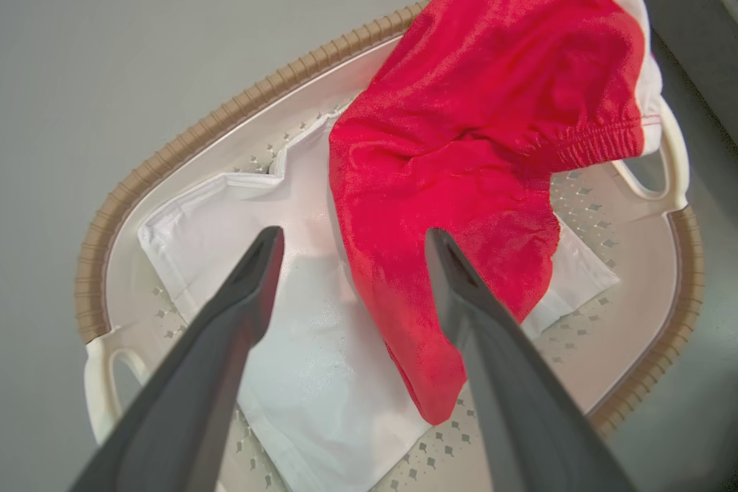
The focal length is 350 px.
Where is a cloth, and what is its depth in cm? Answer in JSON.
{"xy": [508, 99], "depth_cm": 21.0}
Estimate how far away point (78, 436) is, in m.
0.314
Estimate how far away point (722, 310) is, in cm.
29.7
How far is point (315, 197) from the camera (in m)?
0.266
